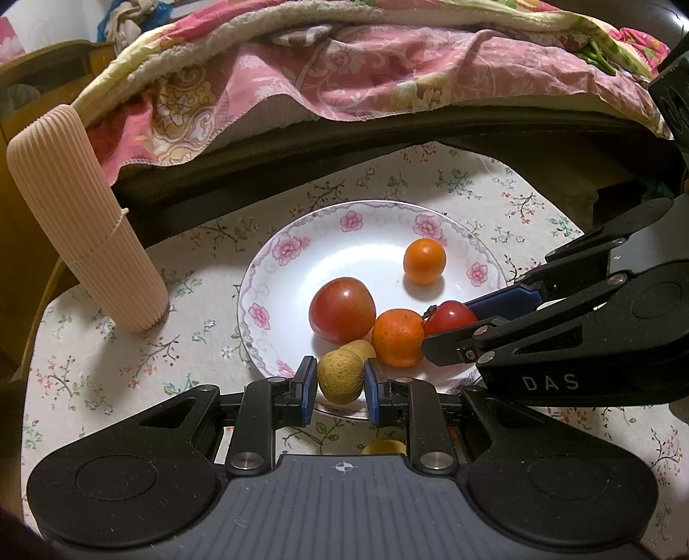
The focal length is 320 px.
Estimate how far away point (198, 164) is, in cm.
26.5
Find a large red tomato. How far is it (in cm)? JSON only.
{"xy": [342, 309], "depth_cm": 18.5}
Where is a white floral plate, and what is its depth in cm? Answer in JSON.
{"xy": [302, 254], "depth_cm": 25.2}
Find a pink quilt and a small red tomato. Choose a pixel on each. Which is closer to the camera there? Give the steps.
Pink quilt: pixel (366, 65), depth ≈ 24.4 cm
Small red tomato: pixel (450, 317), depth ≈ 16.4 cm
Compare the depths: 16.4 < 24.4
Closer to the camera: small red tomato
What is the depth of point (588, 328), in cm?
7.1
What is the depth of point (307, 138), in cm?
28.3
